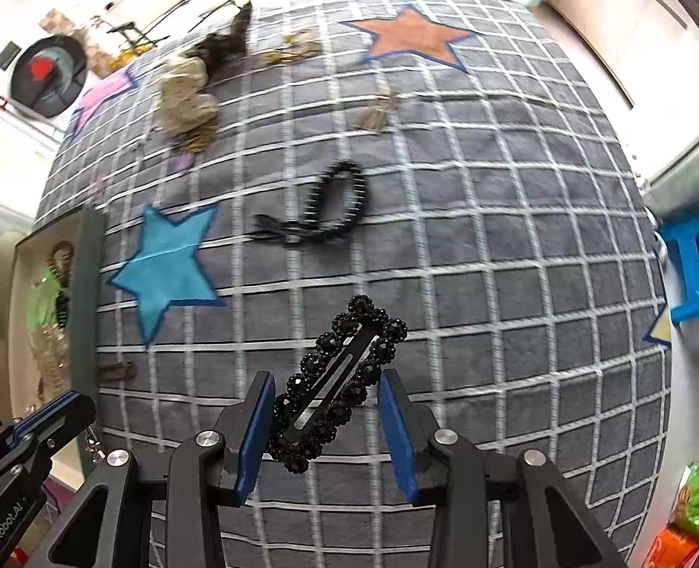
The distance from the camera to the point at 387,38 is 25 centimeters.
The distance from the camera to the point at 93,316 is 22 centimeters.
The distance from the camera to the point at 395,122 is 22 centimeters.
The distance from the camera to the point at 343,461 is 18 centimeters.
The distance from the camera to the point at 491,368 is 18 centimeters.
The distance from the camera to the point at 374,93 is 23 centimeters.
